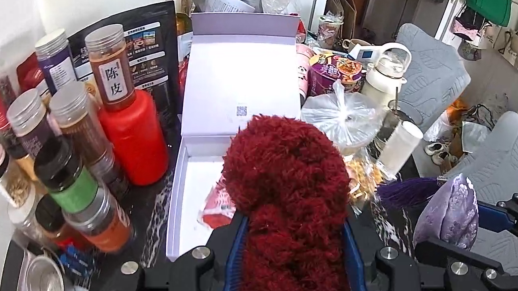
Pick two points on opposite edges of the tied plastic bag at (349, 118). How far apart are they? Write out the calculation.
True span ≈ 13.3 cm
Opposite edges: (322, 94), (373, 139)
Span in the image = √((373 − 322)² + (139 − 94)²) = 68 px
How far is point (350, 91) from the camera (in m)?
0.575
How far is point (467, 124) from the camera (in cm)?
153.2
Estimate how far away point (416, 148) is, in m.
1.681
